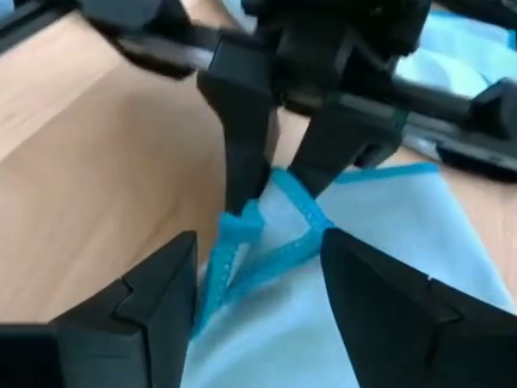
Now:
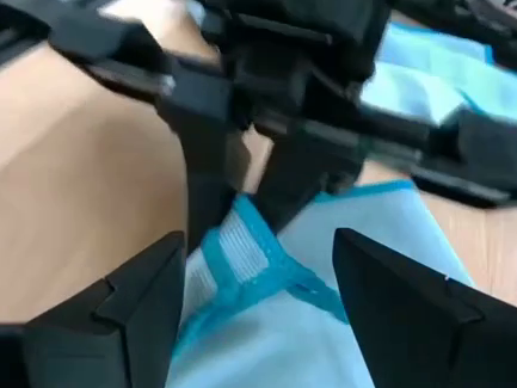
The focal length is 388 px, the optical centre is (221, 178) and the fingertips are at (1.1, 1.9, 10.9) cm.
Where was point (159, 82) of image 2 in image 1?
[192, 56]
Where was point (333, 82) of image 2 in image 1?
[375, 55]
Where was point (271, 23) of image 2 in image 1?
out of view
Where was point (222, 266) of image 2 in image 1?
[254, 238]
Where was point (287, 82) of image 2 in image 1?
[334, 54]
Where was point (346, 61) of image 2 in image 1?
[392, 33]
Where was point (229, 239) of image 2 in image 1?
[268, 209]
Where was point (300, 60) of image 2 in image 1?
[348, 31]
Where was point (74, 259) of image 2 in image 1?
[102, 229]
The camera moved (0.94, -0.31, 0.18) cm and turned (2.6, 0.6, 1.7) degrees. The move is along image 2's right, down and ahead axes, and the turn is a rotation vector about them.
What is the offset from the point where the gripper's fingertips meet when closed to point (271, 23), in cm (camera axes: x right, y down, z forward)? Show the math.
In image 1: out of view, so can't triangulate
Depth ~ 12.1 cm
Right of the camera = (x - centre x) * depth / focal length = (271 - 221) * 12.1 / 388 = 1.6 cm
Down from the camera = (y - centre y) * depth / focal length = (23 - 178) * 12.1 / 388 = -4.8 cm
Offset = (right, down, depth) - fingertips = (1.6, -4.8, 12.1) - (1.1, 1.9, 10.9) = (0.5, -6.7, 1.2) cm
Would the fingertips close on that exact spot? no
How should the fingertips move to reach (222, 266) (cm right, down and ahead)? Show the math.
In image 1: (254, 238)
Lens distortion: small
Without the rotation = (254, 238) rotated by (-2.6, -0.6, -1.7) degrees = (252, 255)
Disparity in x = 252 - 222 = 30 px
Pixels from centre = 252 - 221 = 31 px
Depth = (focal length * move right - pixels from centre * move ahead) / disparity = (388 * 0.94 - 31 * 0.18) / 30 = (364.72 - 5.58) / 30 = 359.14 / 30 = 12.0 cm
Right of the camera = (x - centre x) * depth / focal length = (222 - 221) * 12.0 / 388 = 0.0 cm
Down from the camera = (y - centre y) * depth / focal length = (266 - 178) * 12.0 / 388 = 2.7 cm
Offset = (right, down, depth) - fingertips = (0.0, 2.7, 12.0) - (1.1, 1.9, 10.9) = (-1.1, 0.8, 1.1) cm
Would the fingertips close on that exact spot? maybe
